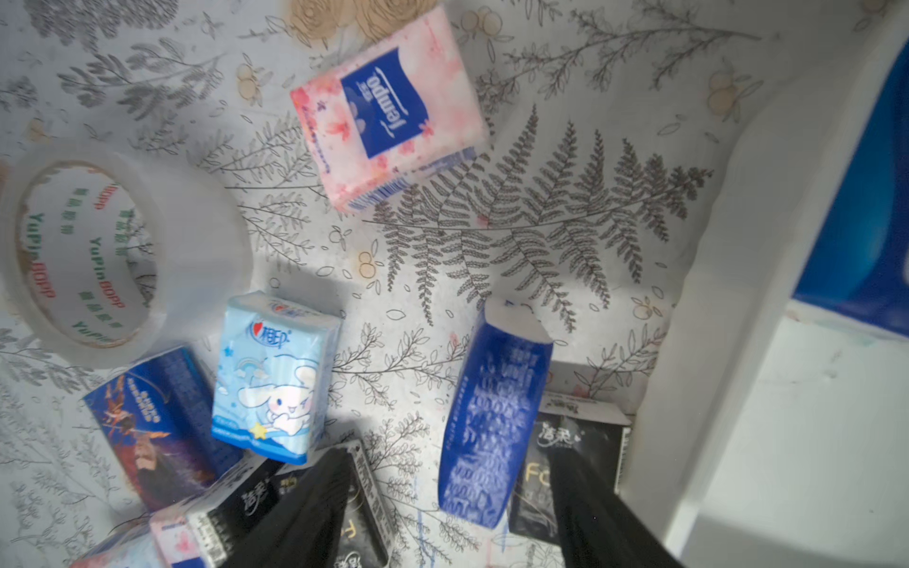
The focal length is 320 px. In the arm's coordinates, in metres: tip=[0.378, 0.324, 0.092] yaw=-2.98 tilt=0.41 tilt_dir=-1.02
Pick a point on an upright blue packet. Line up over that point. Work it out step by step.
Upright blue packet: at (492, 418)
Where the gripper would land: (462, 424)
Gap right in the image ~ 0.011 m
Gap up in the image ~ 0.002 m
Image right, in the arm's axes = (cos(yaw), sin(yaw)) = (cos(-2.98), sin(-2.98)) = (-0.987, -0.161)
Image up, in the arm's axes = (-sin(yaw), cos(yaw)) = (0.161, -0.987)
Move = gap right * image right + gap up * image up = 0.011 * (-0.987, -0.161) + 0.002 * (0.161, -0.987) = (-0.011, -0.004) m
Goal = tip + move = (0.378, 0.324) + (-0.011, -0.004) = (0.367, 0.320) m
Distance to move = sqrt((-0.011)**2 + (-0.004)**2) = 0.012 m
Lined up to begin with (within 0.02 m)? 0.012 < 0.02, so yes
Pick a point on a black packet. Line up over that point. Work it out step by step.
Black packet: at (585, 438)
Where the gripper would land: (462, 424)
Gap right in the image ~ 0.051 m
Gap up in the image ~ -0.016 m
Image right, in the arm's axes = (cos(yaw), sin(yaw)) = (cos(-2.98), sin(-2.98)) = (-0.987, -0.161)
Image up, in the arm's axes = (-sin(yaw), cos(yaw)) = (0.161, -0.987)
Move = gap right * image right + gap up * image up = 0.051 * (-0.987, -0.161) + (-0.016) * (0.161, -0.987) = (-0.053, 0.008) m
Goal = tip + move = (0.378, 0.324) + (-0.053, 0.008) = (0.325, 0.332) m
Distance to move = sqrt((-0.053)**2 + 0.008**2) = 0.054 m
Lined up to begin with (within 0.02 m)? 0.054 >= 0.02, so no
